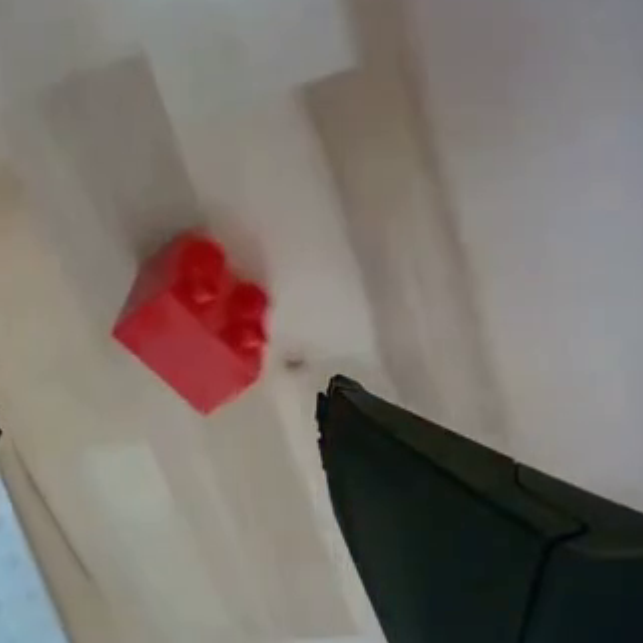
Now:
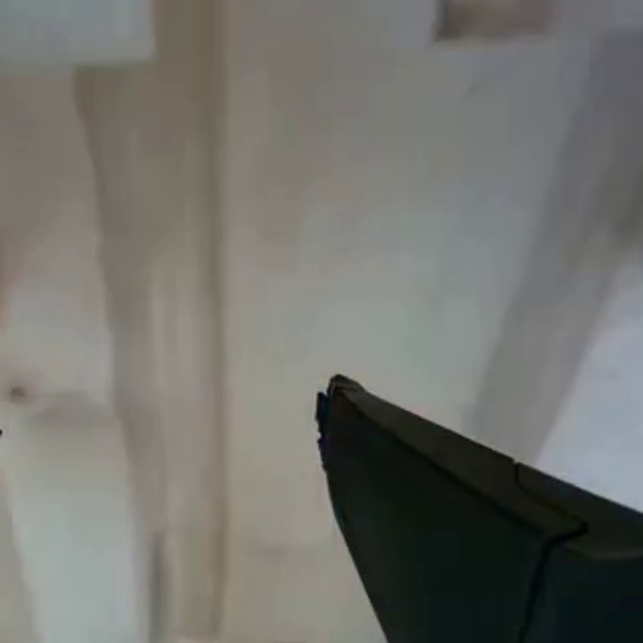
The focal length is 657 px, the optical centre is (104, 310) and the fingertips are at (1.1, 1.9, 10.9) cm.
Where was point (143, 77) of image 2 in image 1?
[352, 80]
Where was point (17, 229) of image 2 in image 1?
[275, 226]
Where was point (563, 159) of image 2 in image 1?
out of view
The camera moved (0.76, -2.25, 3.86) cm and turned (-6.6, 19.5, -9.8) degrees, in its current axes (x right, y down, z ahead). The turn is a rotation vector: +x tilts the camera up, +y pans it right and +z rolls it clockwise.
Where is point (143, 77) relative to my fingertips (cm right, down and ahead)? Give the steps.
Match in image 1: (352, 80)
Lens distortion: small
With the camera's turn undone = (352, 80) rotated by (6.6, -19.5, 9.8) degrees = (164, 39)
Shift in y = 39 - 77 = -38 px
Pixels from centre = 39 - 310 = -271 px
Depth = (focal length * move down - pixels from centre * move ahead) / shift = (657 * (-2.25) - (-271) * 3.86) / (-38) = (-1478.25 - (-1046.06)) / (-38) = -432.19 / (-38) = 11.4 cm
Right of the camera = (x - centre x) * depth / focal length = (143 - 104) * 11.4 / 657 = 0.7 cm
Down from the camera = (y - centre y) * depth / focal length = (77 - 310) * 11.4 / 657 = -4.0 cm
From the fingertips = (right, down, depth) - fingertips = (0.7, -4.0, 11.4) - (1.1, 1.9, 10.9) = (-0.4, -5.9, 0.5) cm
Between the fingers? no
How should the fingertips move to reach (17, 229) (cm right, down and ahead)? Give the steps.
Match in image 1: (275, 226)
Lens distortion: small
With the camera's turn undone = (275, 226) rotated by (6.6, -19.5, 9.8) degrees = (68, 162)
Shift in y = 162 - 229 = -67 px
Pixels from centre = 162 - 310 = -148 px
Depth = (focal length * move down - pixels from centre * move ahead) / shift = (657 * (-2.25) - (-148) * 3.86) / (-67) = (-1478.25 - (-571.28)) / (-67) = -906.97 / (-67) = 13.5 cm
Right of the camera = (x - centre x) * depth / focal length = (17 - 104) * 13.5 / 657 = -1.8 cm
Down from the camera = (y - centre y) * depth / focal length = (229 - 310) * 13.5 / 657 = -1.7 cm
From the fingertips = (right, down, depth) - fingertips = (-1.8, -1.7, 13.5) - (1.1, 1.9, 10.9) = (-2.9, -3.6, 2.6) cm
Between the fingers? no
